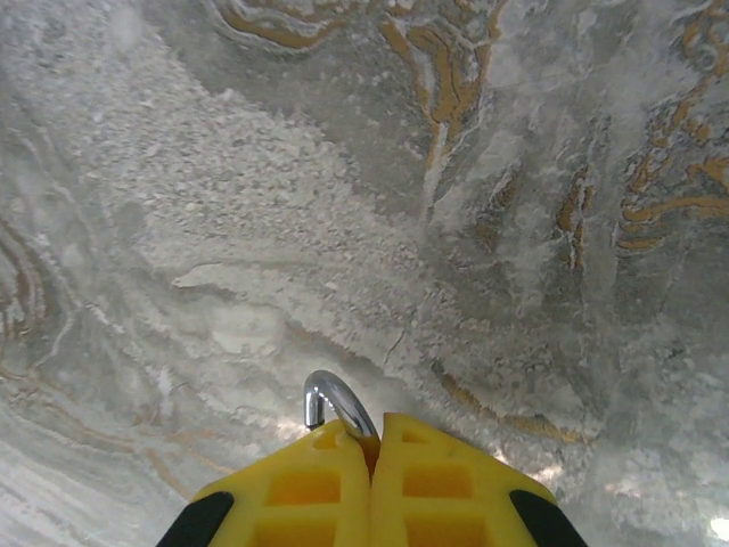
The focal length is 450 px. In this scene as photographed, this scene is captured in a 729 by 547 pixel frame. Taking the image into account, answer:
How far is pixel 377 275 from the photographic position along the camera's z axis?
4.41 inches

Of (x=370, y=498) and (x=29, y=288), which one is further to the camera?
(x=29, y=288)

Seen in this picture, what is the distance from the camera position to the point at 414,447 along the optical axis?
0.253 ft

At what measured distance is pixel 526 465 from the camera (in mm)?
107

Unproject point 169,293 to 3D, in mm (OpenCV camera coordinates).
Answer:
(-60, 6, 135)

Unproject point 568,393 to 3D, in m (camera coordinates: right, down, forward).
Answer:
(0.046, 0.027, 0.101)

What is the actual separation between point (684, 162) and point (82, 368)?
0.600ft

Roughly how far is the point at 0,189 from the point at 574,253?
0.183 m

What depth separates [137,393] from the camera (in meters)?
0.146

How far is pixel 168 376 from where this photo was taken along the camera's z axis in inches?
5.53

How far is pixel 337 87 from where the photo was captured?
0.354 feet

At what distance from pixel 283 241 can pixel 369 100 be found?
0.138 ft

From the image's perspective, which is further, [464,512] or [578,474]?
[578,474]

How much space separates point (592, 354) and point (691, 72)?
0.060 m

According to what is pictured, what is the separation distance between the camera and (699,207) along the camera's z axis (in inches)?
3.44

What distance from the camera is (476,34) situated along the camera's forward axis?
9.6 cm

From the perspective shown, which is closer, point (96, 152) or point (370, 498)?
point (370, 498)
